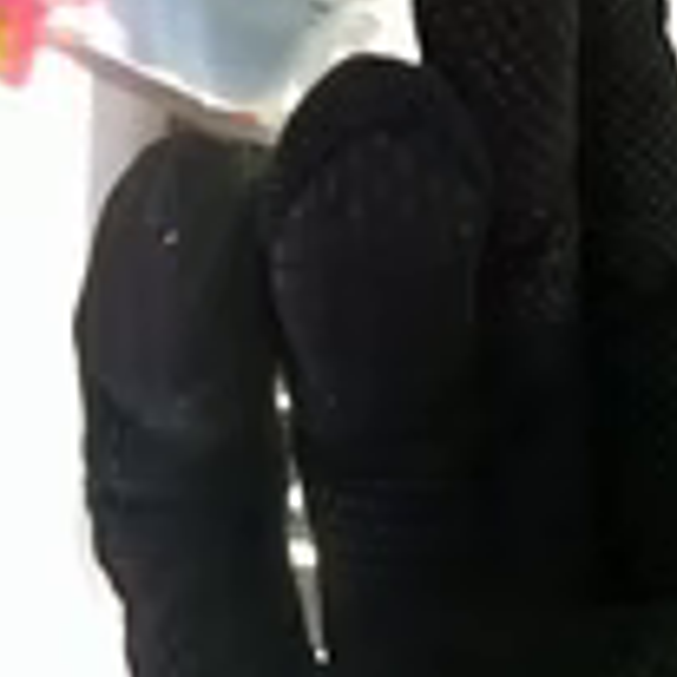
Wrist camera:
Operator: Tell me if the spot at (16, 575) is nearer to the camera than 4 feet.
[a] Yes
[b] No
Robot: b
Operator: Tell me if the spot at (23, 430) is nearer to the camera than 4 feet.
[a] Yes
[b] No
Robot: b
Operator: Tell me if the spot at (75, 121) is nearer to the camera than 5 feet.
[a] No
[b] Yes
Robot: a
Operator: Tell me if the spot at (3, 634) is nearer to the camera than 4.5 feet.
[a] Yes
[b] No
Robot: b
